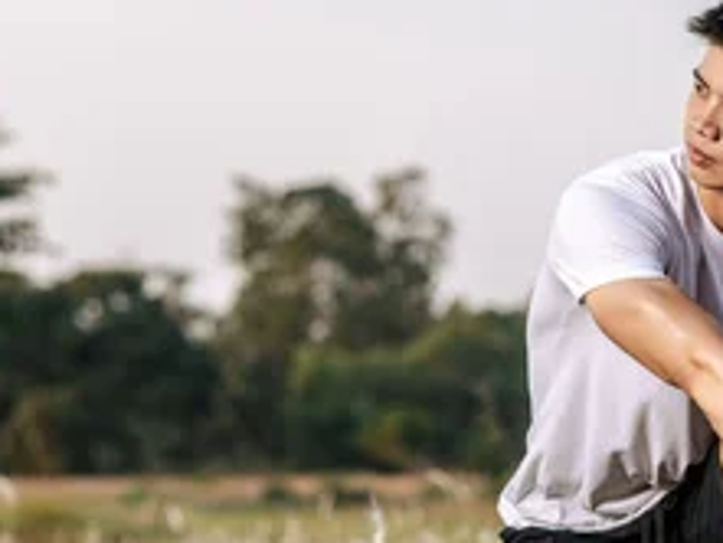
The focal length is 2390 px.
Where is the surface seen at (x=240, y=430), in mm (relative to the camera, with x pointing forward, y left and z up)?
(67304, 3397, -4458)

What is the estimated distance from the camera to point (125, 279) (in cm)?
6347

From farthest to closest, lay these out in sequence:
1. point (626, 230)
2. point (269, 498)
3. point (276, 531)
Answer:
point (269, 498) > point (276, 531) > point (626, 230)

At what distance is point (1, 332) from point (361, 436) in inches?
619

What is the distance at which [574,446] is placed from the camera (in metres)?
5.29

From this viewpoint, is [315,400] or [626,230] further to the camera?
[315,400]

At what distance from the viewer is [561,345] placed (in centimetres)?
522

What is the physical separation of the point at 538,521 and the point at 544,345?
1.50 ft

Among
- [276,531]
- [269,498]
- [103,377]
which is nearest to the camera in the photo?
[276,531]

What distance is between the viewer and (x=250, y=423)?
67925 mm

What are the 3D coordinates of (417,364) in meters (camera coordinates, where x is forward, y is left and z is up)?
(71.89, -1.67, -2.80)

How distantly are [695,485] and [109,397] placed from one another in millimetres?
57012

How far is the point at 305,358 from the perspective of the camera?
72.8 m

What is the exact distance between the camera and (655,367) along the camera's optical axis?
4.72 m

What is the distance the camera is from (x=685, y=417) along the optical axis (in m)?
5.18

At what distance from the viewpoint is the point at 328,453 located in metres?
67.6

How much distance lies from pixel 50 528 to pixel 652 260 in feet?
8.05

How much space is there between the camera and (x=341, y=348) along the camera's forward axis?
79.6 meters

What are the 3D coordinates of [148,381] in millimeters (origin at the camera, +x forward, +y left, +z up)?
(62711, 5556, -2867)

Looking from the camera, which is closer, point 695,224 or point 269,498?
point 695,224

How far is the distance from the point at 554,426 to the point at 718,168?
71 cm

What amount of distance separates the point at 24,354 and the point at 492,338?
18.2m

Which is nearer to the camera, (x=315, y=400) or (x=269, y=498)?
(x=269, y=498)
